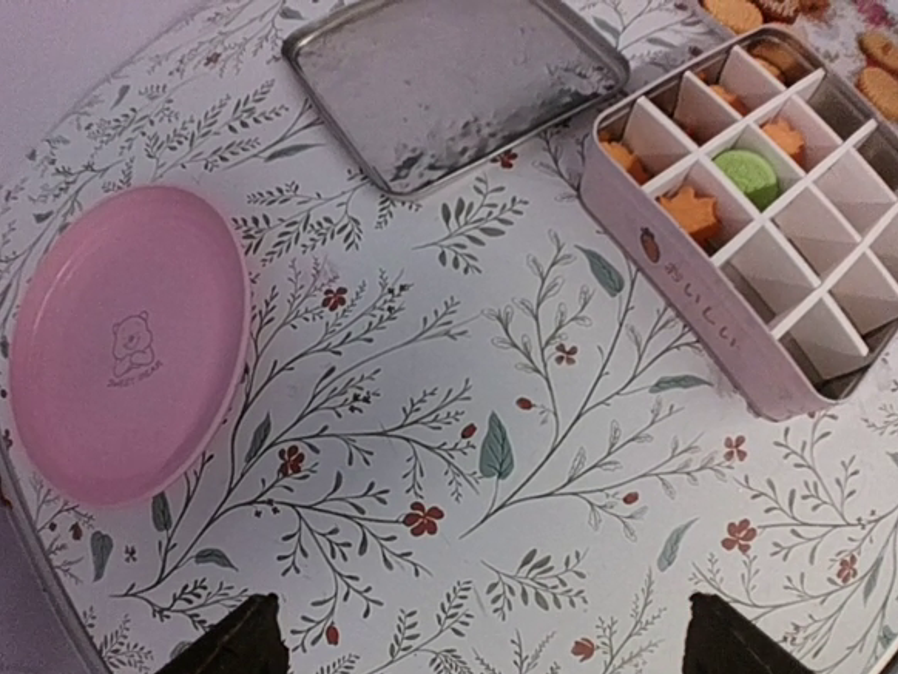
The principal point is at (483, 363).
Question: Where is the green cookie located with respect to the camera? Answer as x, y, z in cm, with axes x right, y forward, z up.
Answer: (14.5, 24.4, 10.0)

